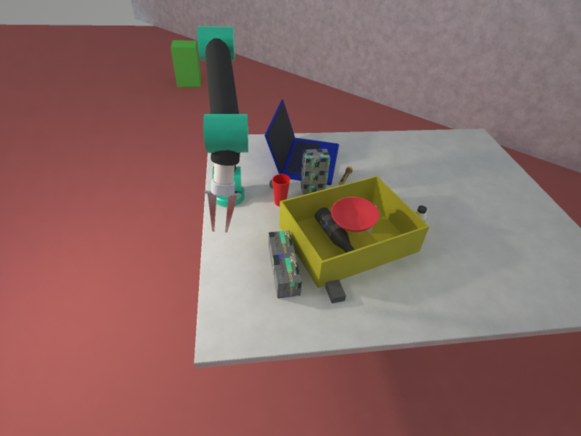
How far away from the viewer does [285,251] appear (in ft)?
3.931

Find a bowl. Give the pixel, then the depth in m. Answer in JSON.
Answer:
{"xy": [354, 214], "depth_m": 1.319}

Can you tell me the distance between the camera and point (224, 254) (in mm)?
1272

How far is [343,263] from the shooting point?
1159 mm

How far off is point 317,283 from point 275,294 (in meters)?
0.133

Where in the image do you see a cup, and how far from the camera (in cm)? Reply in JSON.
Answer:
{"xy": [280, 189], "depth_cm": 139.7}

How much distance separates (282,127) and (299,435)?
49.04 inches

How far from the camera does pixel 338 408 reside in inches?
60.18

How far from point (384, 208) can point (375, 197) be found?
6.1 centimetres

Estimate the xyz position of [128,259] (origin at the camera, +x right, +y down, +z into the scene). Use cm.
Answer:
(-87.1, 22.5, 205.0)

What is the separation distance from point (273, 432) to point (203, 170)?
1766 mm

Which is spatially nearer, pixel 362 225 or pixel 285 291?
pixel 285 291

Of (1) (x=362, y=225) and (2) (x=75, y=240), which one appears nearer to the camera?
(1) (x=362, y=225)

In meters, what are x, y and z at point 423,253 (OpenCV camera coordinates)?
(0.460, 0.124, 1.314)

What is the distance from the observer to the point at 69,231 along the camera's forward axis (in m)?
2.186

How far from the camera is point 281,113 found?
1.665 meters

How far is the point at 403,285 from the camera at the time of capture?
121.0 cm

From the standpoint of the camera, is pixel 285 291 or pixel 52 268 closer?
pixel 285 291

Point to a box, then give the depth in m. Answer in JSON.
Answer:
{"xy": [314, 170], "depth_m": 1.440}

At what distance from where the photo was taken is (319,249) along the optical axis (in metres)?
1.304
